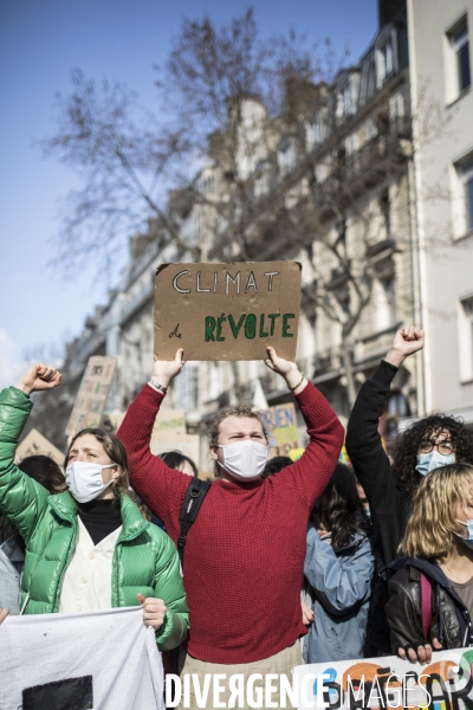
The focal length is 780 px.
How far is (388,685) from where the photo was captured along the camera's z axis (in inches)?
111

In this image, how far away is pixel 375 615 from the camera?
126 inches

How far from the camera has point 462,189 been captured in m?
17.7

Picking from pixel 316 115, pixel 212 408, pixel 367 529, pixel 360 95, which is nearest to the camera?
pixel 367 529

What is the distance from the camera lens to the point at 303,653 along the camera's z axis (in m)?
3.58

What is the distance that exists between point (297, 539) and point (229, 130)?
54.1ft

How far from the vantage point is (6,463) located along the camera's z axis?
2998mm

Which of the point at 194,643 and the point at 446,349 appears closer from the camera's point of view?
the point at 194,643

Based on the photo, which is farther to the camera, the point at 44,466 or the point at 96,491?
the point at 44,466

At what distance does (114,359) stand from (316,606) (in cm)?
496

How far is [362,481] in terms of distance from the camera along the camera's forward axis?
358 cm

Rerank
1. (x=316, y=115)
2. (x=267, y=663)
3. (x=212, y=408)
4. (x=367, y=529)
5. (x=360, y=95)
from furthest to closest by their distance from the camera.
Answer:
(x=212, y=408) > (x=360, y=95) > (x=316, y=115) > (x=367, y=529) > (x=267, y=663)

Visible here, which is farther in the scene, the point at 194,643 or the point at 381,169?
the point at 381,169

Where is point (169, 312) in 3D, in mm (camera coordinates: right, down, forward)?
(-297, -187, 3459)

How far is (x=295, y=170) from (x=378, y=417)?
1712 cm

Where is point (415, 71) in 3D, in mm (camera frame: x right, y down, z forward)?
(4484, -7088, 19453)

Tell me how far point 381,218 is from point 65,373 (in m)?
30.4

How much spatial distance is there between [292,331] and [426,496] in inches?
36.9

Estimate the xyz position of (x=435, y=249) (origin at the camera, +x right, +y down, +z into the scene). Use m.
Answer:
(4.71, -2.50, 18.39)

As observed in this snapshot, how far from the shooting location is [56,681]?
291cm

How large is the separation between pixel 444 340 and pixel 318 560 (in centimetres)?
1509

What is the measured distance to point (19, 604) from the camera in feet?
10.2

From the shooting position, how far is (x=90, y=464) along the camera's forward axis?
3.16 m
